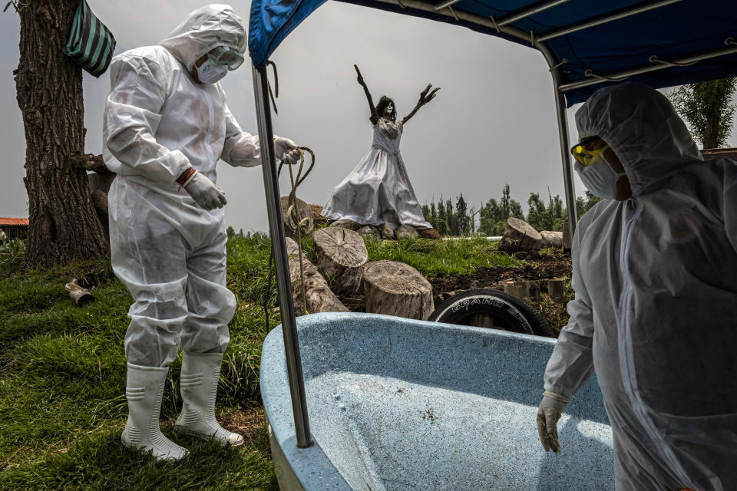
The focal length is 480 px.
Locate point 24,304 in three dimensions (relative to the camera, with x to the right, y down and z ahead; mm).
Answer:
(-3106, 530, 4367)

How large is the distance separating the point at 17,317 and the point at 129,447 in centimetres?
258

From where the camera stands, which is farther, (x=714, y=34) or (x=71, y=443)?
(x=71, y=443)

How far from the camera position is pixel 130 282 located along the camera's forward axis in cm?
205

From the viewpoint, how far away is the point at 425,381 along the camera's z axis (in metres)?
2.41

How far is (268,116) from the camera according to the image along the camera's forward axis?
133 cm

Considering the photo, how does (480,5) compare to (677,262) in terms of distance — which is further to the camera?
(480,5)

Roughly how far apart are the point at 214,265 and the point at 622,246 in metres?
1.76

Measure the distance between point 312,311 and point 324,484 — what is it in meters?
2.55

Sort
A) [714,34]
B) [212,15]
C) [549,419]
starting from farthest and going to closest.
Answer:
[212,15] → [714,34] → [549,419]

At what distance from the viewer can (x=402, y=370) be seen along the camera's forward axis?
8.02 ft

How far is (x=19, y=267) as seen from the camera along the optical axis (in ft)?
19.1

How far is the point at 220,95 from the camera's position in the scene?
2.40 metres

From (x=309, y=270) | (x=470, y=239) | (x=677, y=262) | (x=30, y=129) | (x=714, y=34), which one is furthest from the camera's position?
(x=470, y=239)

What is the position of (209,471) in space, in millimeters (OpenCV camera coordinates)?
(-688, 981, 2102)

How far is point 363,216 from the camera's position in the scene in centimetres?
820

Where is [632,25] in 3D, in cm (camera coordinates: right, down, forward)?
(99, -83, 182)

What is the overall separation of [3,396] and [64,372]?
321 mm

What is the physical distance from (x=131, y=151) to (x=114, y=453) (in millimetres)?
1329

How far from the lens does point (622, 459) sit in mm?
1204

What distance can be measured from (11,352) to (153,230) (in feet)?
7.54

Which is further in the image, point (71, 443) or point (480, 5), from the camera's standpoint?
point (71, 443)

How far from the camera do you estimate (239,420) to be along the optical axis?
279cm
